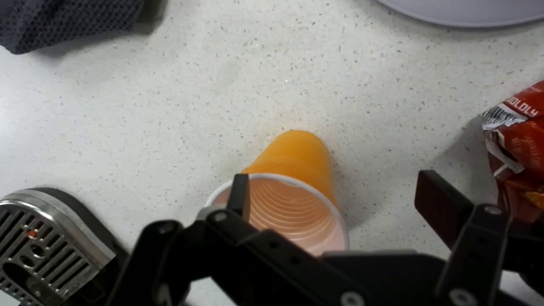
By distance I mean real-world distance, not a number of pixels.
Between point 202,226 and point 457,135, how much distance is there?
0.761 feet

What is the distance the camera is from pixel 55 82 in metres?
0.315

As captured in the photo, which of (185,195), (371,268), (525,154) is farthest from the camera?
(185,195)

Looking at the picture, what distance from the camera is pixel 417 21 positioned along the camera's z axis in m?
0.230

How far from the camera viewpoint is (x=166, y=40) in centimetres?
27.4

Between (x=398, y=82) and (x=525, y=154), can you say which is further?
(x=398, y=82)

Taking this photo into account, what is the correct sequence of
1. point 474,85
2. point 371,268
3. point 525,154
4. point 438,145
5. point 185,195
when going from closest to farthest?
1. point 371,268
2. point 525,154
3. point 474,85
4. point 438,145
5. point 185,195

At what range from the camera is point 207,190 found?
334 millimetres

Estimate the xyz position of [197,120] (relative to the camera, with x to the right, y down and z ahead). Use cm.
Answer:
(-7.5, -2.8, 30.1)

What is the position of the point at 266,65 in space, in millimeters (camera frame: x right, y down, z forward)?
(-7, -72, 266)

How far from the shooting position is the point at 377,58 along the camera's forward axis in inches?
9.68

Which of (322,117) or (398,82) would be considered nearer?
(398,82)

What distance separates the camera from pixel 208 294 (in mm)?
397

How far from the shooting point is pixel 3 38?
0.917ft

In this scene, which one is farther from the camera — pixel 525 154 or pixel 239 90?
pixel 239 90

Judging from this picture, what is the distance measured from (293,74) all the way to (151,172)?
189 mm

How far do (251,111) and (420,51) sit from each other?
0.147 m

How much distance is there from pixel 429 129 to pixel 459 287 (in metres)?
0.214

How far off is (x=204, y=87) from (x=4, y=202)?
26.7 centimetres

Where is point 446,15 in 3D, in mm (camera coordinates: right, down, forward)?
(121, -94, 218)

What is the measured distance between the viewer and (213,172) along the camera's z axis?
322 millimetres

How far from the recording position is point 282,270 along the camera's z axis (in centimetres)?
7.9

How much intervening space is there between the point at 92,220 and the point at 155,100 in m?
0.186
